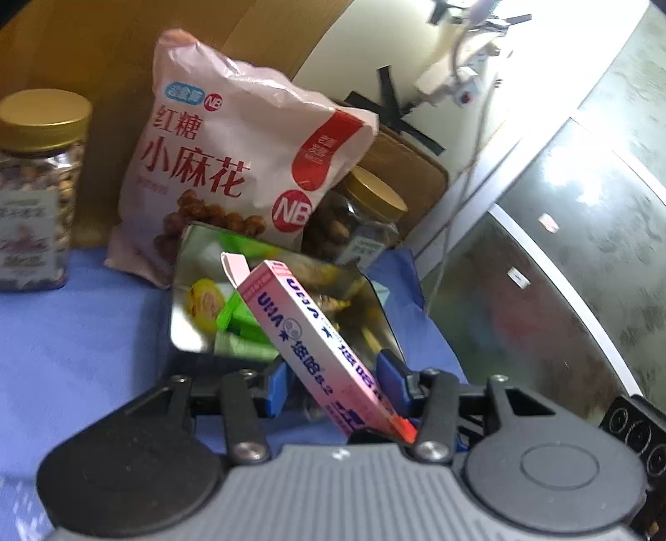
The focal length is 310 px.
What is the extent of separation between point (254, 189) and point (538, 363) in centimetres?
52.8

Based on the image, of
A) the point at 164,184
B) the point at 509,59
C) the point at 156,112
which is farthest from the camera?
the point at 509,59

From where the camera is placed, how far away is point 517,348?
490 mm

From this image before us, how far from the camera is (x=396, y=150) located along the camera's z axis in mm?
392

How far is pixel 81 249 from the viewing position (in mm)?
232

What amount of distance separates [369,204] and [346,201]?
2.5cm

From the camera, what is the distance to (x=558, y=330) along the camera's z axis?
1.440 feet

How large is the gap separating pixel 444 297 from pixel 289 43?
51.5cm

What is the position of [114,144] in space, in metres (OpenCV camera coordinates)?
(-0.212, -0.132, 0.210)

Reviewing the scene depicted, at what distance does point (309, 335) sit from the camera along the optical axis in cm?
11.4

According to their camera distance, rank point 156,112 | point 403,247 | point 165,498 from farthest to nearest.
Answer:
point 403,247, point 156,112, point 165,498

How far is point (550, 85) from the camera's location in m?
0.403

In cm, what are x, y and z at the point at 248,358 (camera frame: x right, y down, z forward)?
(-5.7, 4.6, 18.2)

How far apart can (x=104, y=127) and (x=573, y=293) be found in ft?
2.217

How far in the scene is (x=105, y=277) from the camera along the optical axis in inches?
9.17

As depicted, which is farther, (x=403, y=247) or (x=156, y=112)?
(x=403, y=247)

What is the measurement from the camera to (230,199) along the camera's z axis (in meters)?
0.247

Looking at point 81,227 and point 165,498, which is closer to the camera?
point 165,498

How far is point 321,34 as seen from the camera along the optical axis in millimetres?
237

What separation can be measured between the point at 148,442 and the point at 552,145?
652 millimetres

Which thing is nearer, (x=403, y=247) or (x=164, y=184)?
(x=164, y=184)

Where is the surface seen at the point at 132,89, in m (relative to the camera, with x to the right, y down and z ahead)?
(-0.183, -0.172, 0.184)

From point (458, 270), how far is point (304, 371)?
52.4 cm
